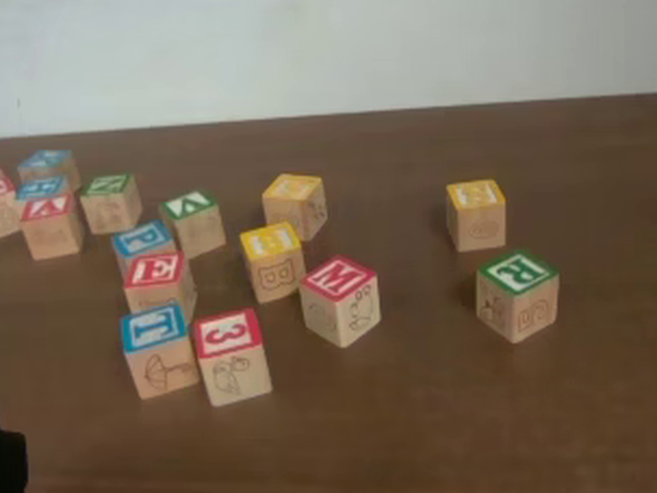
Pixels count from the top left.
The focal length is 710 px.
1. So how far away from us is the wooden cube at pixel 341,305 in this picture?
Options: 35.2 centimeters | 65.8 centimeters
35.2 centimeters
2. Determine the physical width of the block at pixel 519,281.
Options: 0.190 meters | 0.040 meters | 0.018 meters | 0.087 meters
0.040 meters
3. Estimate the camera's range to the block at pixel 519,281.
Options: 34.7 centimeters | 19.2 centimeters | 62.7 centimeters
34.7 centimeters
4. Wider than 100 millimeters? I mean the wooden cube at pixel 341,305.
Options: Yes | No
No
